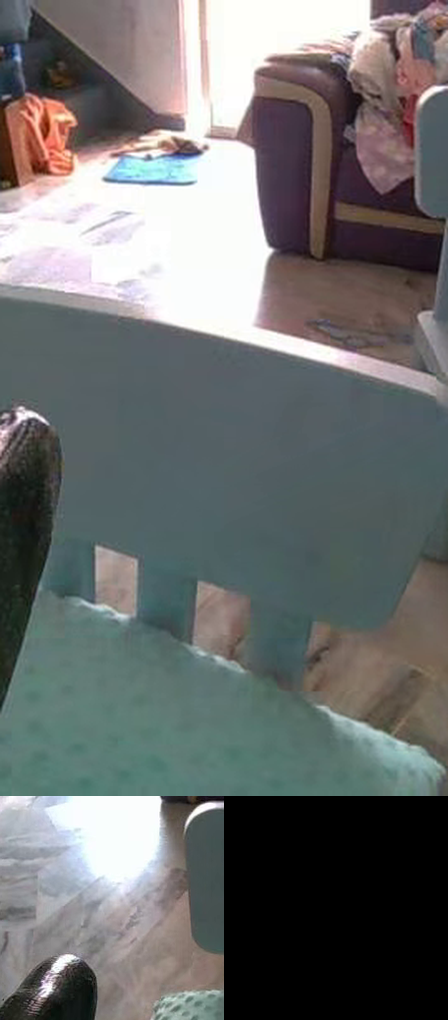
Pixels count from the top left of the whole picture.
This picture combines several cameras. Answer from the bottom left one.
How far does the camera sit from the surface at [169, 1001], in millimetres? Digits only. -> 535
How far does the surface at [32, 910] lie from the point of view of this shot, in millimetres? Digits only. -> 1468
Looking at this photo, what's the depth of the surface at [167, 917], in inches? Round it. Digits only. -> 54
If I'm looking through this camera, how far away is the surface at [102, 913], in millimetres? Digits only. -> 1417
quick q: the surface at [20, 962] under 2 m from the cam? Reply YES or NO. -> YES
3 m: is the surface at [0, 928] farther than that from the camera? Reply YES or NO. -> NO
